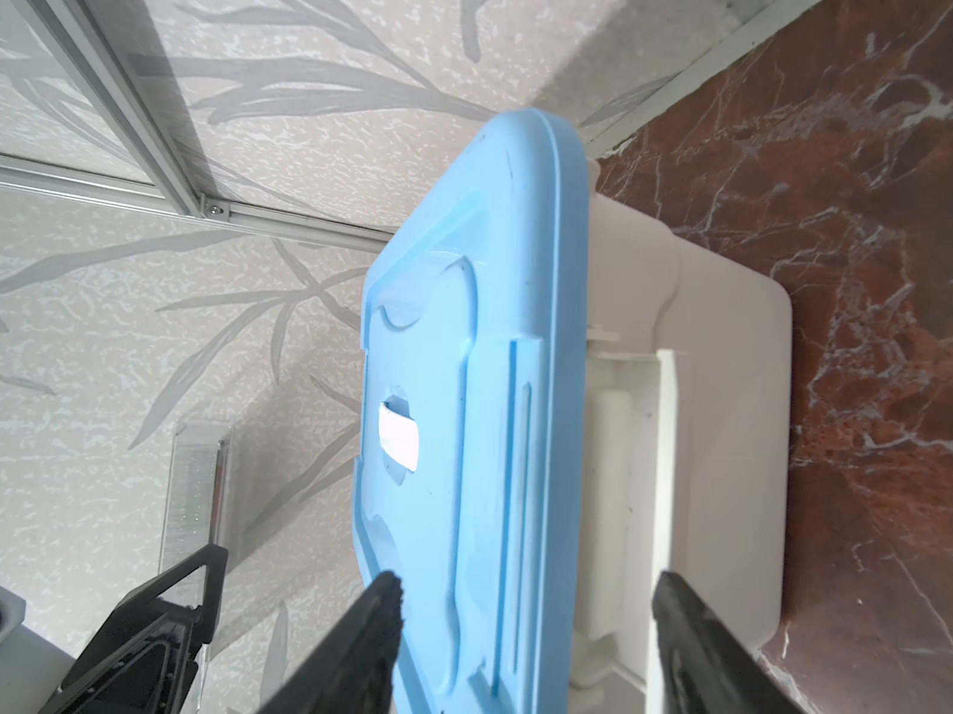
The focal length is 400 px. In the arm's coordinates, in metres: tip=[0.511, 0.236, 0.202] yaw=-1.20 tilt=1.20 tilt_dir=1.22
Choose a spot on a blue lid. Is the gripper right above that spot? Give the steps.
Blue lid: at (467, 494)
Going straight down, the gripper lands at: (883, 519)
Offset right in the picture ~ -0.053 m
Offset up in the picture ~ 0.014 m
Picture right, in the arm's axes = (cos(yaw), sin(yaw)) = (cos(-1.20), sin(-1.20)) = (0.362, -0.932)
Picture up, in the arm's axes = (-sin(yaw), cos(yaw)) = (0.932, 0.362)
Move = offset right * picture right + offset up * picture up = -0.053 * (0.362, -0.932) + 0.014 * (0.932, 0.362) = (-0.006, 0.054) m
Goal = tip + move = (0.511, 0.236) + (-0.006, 0.054) = (0.505, 0.290) m
Distance to move = sqrt((-0.006)**2 + 0.054**2) = 0.054 m
Lined up (within 0.02 m)? 0.054 >= 0.02, so no
